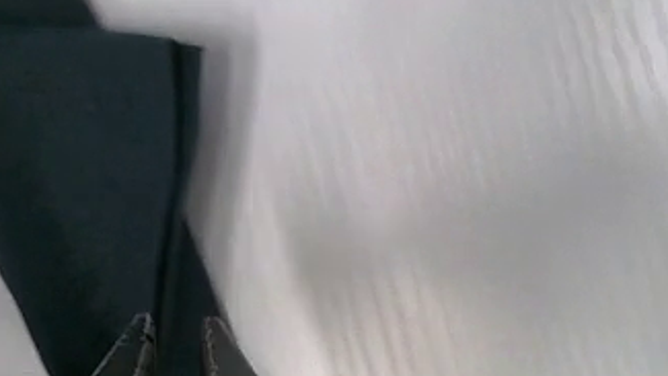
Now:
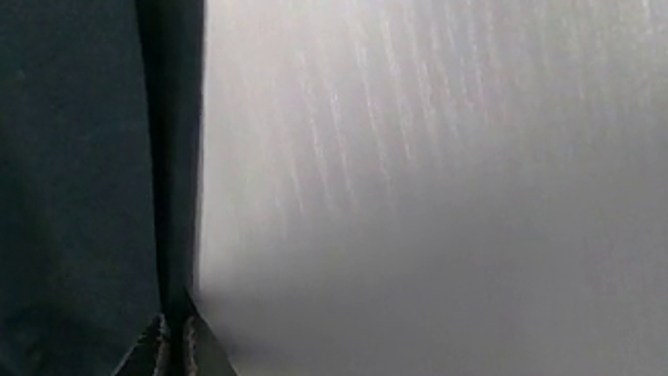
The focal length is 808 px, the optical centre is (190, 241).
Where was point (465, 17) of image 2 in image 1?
[447, 71]
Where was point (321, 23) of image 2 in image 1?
[348, 80]
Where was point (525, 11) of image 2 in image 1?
[485, 66]
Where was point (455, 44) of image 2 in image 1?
[441, 89]
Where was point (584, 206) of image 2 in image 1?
[531, 186]
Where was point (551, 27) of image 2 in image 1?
[503, 75]
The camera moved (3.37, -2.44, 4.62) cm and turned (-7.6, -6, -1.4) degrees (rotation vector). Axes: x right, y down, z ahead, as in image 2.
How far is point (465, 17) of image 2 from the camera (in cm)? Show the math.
Match in image 1: (447, 71)
Lens distortion: small
Without the rotation = (447, 71) rotated by (7.6, 6, 1.4) degrees = (562, -47)
Parallax in x = 562 - 465 = 97 px
Pixels from centre = 562 - 190 = 372 px
Depth = (focal length × move right - pixels from centre × move ahead) / parallax = (808 × 3.37 - 372 × 4.62) / 97 = (2722.96 - 1718.64) / 97 = 1004.32 / 97 = 10.4 cm
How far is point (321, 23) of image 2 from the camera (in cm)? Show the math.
Match in image 1: (348, 80)
Lens distortion: small
Without the rotation = (348, 80) rotated by (7.6, 6, 1.4) degrees = (451, -36)
Parallax in x = 451 - 321 = 130 px
Pixels from centre = 451 - 190 = 261 px
Depth = (focal length × move right - pixels from centre × move ahead) / parallax = (808 × 3.37 - 261 × 4.62) / 130 = (2722.96 - 1205.82) / 130 = 1517.14 / 130 = 11.7 cm
